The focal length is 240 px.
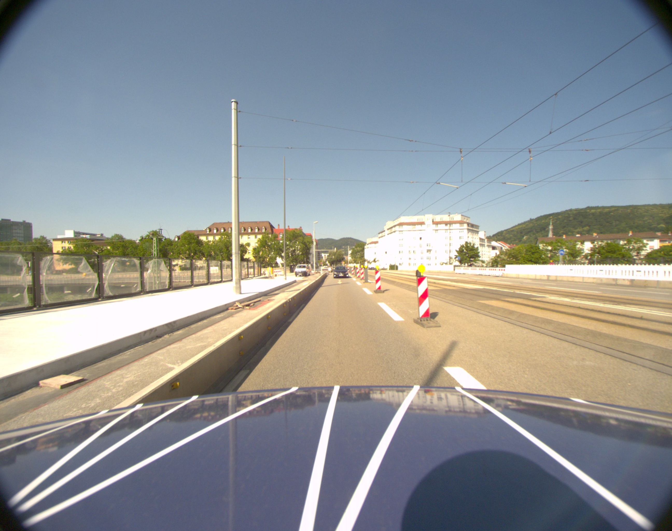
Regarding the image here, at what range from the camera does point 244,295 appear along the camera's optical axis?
12.4m

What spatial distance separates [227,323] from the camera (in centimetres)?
712

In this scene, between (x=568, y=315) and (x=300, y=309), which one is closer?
(x=568, y=315)

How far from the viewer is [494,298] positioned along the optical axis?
9592mm

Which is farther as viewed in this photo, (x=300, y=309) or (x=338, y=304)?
(x=338, y=304)

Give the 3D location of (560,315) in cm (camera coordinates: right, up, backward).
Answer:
(598, -128, -633)

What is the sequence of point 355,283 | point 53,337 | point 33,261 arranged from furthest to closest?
point 355,283 > point 33,261 > point 53,337

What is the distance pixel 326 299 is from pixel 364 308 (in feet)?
9.40

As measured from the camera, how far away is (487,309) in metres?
7.24

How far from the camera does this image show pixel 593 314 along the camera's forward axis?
6.37 meters

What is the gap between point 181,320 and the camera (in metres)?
6.87

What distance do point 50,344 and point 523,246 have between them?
9958cm

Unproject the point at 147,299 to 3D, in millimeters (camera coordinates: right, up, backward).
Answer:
(-8742, -1415, -10847)

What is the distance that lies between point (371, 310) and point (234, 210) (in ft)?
27.3

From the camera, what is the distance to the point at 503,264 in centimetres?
7980

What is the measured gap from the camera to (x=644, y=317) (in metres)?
5.84

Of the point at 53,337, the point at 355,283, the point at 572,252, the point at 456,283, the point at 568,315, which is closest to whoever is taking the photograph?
the point at 53,337

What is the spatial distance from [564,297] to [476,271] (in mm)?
27027

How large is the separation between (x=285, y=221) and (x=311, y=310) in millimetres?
15861

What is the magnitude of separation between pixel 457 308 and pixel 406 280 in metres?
12.5

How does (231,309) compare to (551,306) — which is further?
(231,309)

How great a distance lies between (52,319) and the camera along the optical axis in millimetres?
6729

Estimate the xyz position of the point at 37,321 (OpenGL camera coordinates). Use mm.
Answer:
(-8241, -1468, -6486)
